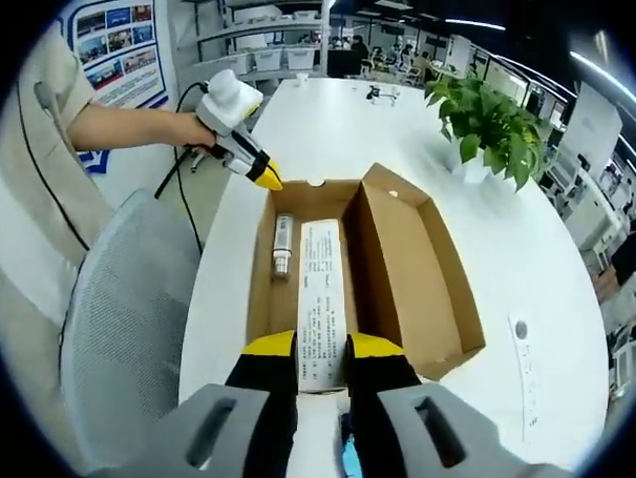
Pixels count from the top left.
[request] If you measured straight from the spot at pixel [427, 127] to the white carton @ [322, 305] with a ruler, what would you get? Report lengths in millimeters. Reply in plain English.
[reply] The distance separating the spot at pixel [427, 127] and the white carton @ [322, 305] is roughly 927 millimeters.
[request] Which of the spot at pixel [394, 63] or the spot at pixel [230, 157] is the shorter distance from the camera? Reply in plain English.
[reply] Checking the spot at pixel [394, 63] against the spot at pixel [230, 157], the one with less depth is the spot at pixel [230, 157].
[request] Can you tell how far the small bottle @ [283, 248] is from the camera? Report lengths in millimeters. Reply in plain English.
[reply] The picture puts the small bottle @ [283, 248] at a depth of 342 millimeters.
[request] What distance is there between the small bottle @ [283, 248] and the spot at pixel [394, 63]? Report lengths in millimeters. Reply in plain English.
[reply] The spot at pixel [394, 63] lies at a distance from the small bottle @ [283, 248] of about 6369 millimeters.
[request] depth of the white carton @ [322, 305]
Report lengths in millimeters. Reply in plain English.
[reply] From where the picture was taken, the white carton @ [322, 305] is about 122 millimeters away.
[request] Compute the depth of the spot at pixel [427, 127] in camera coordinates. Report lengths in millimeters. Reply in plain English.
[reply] The distance from the camera to the spot at pixel [427, 127] comes out to 755 millimeters.
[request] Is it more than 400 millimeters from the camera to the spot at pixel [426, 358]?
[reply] No.
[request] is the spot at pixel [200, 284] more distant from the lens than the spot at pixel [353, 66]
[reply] No.
